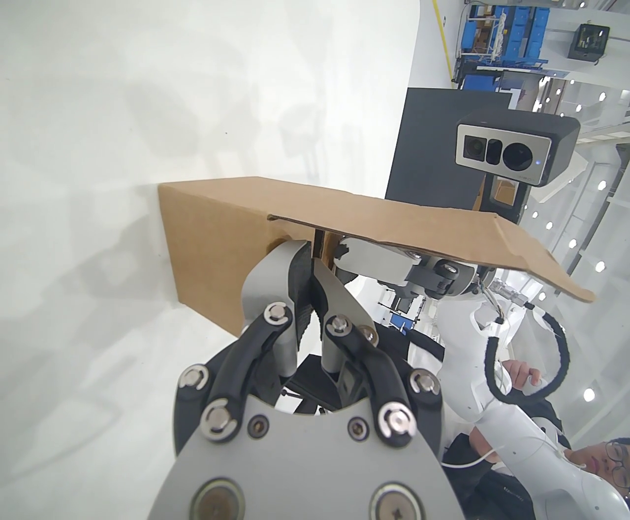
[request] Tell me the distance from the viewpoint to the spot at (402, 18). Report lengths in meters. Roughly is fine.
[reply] Approximately 0.33 meters.
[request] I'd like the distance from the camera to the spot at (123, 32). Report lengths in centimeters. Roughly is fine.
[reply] I'd estimate 9 centimeters.
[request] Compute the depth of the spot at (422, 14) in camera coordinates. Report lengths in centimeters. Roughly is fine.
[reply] The depth is 227 centimeters.
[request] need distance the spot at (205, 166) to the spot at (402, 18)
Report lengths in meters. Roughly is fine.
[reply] The distance is about 0.41 meters.
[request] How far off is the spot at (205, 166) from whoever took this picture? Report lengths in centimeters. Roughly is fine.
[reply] 15 centimeters, roughly.
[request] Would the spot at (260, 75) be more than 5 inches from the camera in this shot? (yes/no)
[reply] Yes
